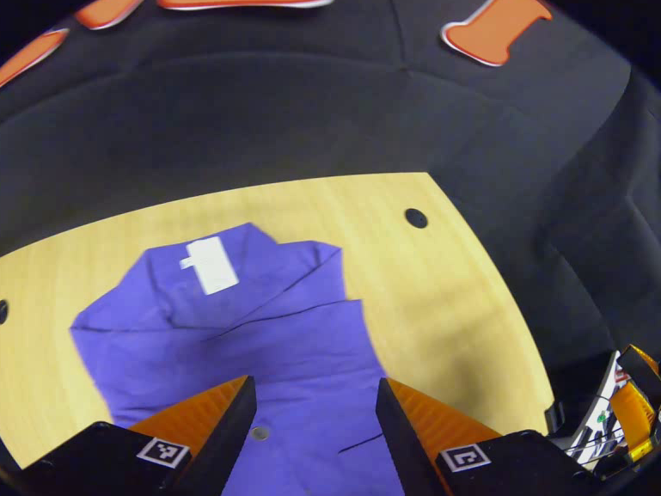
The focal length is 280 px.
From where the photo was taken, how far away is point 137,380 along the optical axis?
0.860 ft

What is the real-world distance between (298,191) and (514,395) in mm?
654

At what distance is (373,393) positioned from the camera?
33.9 centimetres

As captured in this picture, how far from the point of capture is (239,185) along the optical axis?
19.06 inches

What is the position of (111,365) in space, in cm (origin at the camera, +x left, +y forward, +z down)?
(30.8, 25.9, 17.7)

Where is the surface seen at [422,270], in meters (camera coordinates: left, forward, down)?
(-0.173, 0.494, 0.044)

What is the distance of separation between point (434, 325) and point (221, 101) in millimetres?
499

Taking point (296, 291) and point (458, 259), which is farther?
point (458, 259)

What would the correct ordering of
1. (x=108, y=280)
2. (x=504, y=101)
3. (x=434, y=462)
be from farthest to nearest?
(x=504, y=101) → (x=108, y=280) → (x=434, y=462)

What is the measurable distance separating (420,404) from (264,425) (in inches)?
11.03

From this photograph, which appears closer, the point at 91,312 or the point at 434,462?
the point at 434,462

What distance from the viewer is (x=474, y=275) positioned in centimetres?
53.4

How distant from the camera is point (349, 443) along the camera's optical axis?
28.8 centimetres

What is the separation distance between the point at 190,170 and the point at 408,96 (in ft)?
1.196

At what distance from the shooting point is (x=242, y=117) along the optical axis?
316 mm

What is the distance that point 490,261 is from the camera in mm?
597

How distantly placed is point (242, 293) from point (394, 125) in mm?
399

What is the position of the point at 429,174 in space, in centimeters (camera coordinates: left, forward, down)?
(-26.8, 69.2, -23.3)

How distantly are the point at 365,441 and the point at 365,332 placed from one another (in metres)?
0.190

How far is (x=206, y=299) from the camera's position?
36.0 cm

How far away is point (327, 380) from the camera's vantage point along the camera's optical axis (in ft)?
1.099

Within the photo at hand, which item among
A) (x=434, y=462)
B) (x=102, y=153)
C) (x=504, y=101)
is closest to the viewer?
(x=434, y=462)

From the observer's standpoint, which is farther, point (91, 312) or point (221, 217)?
point (221, 217)
